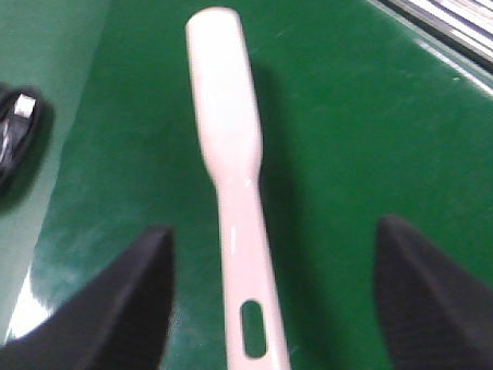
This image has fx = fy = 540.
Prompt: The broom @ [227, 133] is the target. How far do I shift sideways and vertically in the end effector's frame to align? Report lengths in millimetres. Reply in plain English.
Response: Aligning the claw with the broom @ [227, 133] in the gripper frame takes 23 millimetres left and 49 millimetres down.

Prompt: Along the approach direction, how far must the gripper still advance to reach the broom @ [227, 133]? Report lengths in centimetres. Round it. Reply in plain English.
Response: Along the tool axis, the broom @ [227, 133] sits beyond the tool tip by 20 centimetres.

